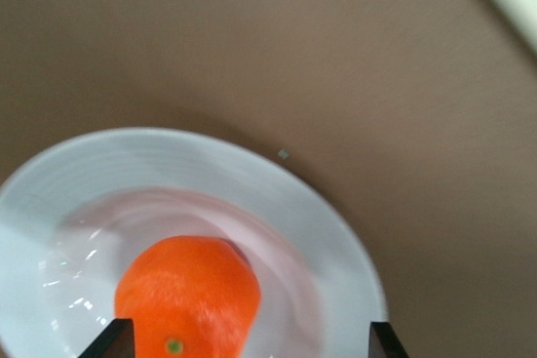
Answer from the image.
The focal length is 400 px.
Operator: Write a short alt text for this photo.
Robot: Round fruit in a pale dish
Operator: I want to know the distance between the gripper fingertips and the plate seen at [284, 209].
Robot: 2.3 in
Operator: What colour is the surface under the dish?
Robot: Brown
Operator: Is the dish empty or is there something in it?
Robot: It has a piece of fruit in it.
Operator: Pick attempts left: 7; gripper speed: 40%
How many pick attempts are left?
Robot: 7 attempts
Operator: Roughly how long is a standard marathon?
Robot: About 42 kilometres
